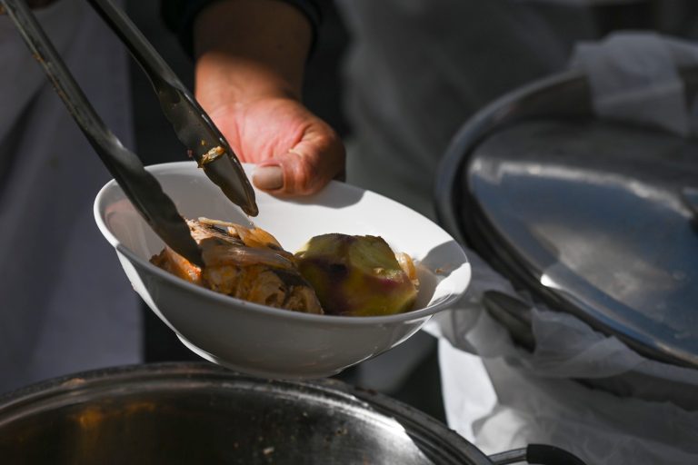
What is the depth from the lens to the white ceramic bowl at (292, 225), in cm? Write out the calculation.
Opposite edges: (94, 218), (470, 273)
True span across the line of sight ≈ 17.9 cm
Span in pixels = sqrt((470 - 94)^2 + (273 - 218)^2) = 380 px
Focal length ≈ 1820 px
Distance from the camera = focal length * true span / span in pixels = 1820 * 17.9 / 380 = 85.7 cm
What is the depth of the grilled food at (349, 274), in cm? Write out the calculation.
Opposite edges: (301, 274), (417, 274)
True span across the line of sight ≈ 5.6 cm
Span in pixels = 417 - 301 = 116 px
Distance from the camera = focal length * true span / span in pixels = 1820 * 5.6 / 116 = 87.9 cm
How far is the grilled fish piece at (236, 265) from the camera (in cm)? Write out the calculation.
Opposite edges: (150, 261), (321, 306)
True span across the line of sight ≈ 8.2 cm
Span in pixels = sqrt((321 - 150)^2 + (306 - 261)^2) = 177 px
Distance from the camera = focal length * true span / span in pixels = 1820 * 8.2 / 177 = 84.3 cm
